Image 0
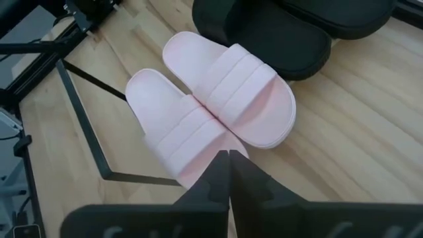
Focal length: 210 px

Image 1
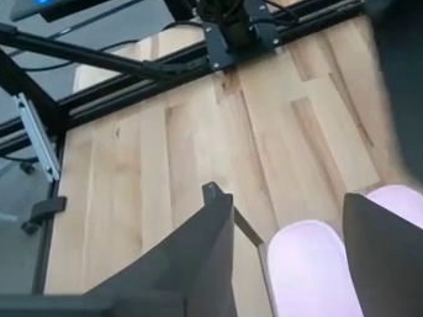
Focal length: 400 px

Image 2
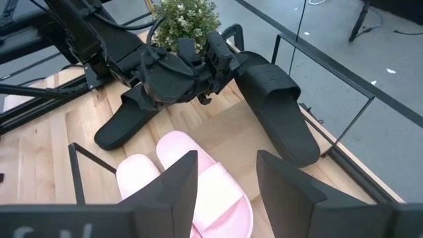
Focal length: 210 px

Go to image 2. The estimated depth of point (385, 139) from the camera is 1400 mm.
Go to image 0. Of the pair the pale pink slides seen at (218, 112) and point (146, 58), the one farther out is point (146, 58).
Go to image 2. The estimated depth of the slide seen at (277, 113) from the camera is 414 mm.
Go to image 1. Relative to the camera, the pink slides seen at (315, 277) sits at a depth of 355 mm.
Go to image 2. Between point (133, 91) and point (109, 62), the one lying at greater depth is point (133, 91).
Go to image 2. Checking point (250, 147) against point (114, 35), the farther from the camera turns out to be point (250, 147).
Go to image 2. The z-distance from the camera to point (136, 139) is 550 mm.
